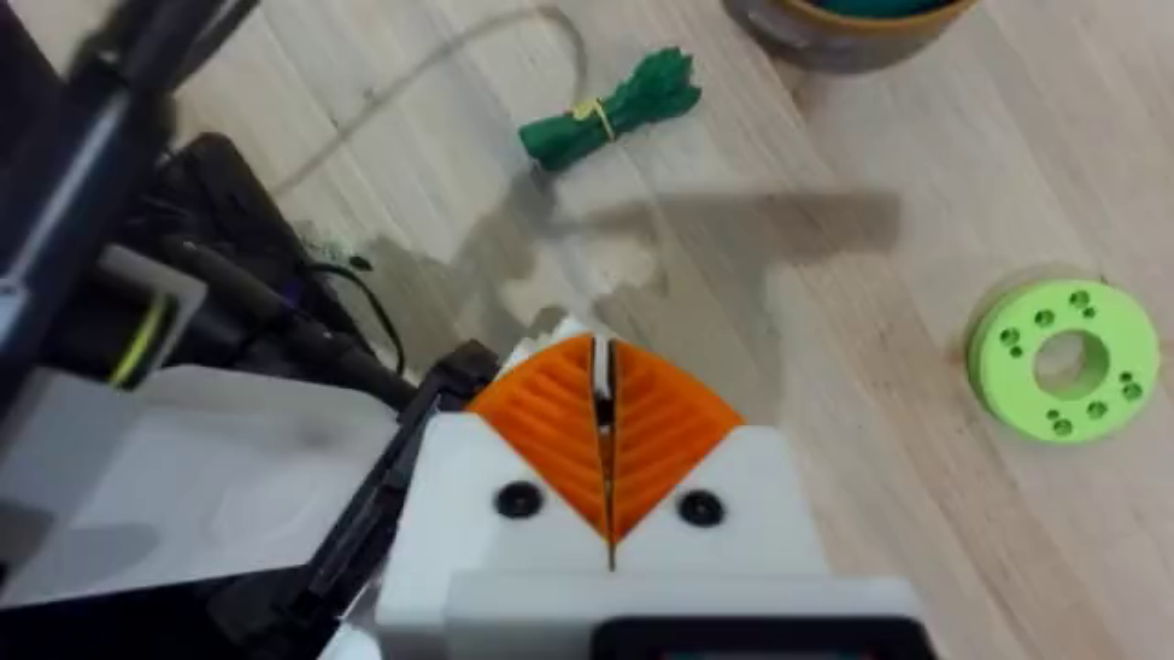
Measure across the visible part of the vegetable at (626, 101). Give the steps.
Physical size ≈ 9.7 cm
Opposite edges: (526, 148), (692, 71)
Apparent size = √((692 − 526)² + (148 − 71)²) = 183 px
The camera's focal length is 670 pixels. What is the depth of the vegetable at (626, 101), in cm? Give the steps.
Depth = focal length × physical size / apparent size = 670 × 9.7 / 183 = 35.5 cm
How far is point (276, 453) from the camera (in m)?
0.179
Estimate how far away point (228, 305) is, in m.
0.222
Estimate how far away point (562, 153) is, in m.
0.367
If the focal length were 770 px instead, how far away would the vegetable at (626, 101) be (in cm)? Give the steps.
Depth = focal length × physical size / apparent size = 770 × 9.7 / 183 = 40.8 cm
